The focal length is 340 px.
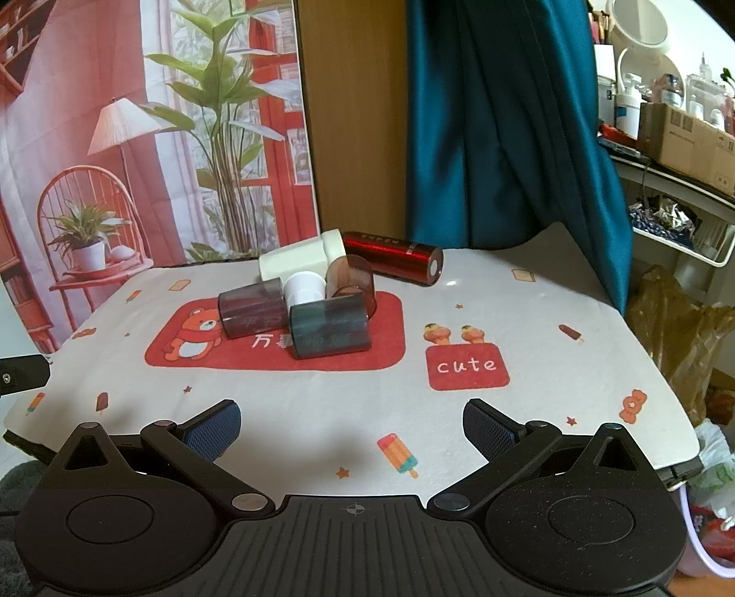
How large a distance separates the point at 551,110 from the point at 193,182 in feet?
2.562

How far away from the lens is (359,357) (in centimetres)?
40.2

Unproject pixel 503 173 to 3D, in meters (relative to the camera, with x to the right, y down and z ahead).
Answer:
(0.231, -0.214, 0.526)

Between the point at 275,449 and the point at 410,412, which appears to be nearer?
the point at 275,449

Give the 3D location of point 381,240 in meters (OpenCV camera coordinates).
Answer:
(0.023, -0.095, 0.554)

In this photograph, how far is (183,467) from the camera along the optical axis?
6.2 centimetres

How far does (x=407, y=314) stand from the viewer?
47.4cm

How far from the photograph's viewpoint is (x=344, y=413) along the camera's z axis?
33.0 centimetres

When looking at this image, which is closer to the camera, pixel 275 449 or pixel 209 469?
pixel 209 469

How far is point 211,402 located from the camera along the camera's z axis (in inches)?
13.59

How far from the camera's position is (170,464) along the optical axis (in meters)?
0.063

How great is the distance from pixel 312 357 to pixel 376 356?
0.076m

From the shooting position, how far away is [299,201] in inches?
32.33

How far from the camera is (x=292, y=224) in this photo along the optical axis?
848mm

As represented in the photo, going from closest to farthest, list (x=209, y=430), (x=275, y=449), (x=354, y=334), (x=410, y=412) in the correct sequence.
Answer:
(x=209, y=430)
(x=275, y=449)
(x=410, y=412)
(x=354, y=334)

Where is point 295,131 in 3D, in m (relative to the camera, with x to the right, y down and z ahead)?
(-0.166, -0.397, 0.734)

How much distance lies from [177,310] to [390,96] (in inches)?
21.04

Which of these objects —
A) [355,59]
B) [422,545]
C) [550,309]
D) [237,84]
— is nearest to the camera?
[422,545]

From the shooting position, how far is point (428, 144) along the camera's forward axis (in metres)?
0.535

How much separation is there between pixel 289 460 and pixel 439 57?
0.597m

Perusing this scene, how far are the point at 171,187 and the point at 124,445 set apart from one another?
2.833 feet

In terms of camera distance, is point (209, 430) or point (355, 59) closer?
point (209, 430)

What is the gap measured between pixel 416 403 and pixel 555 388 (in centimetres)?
16.0
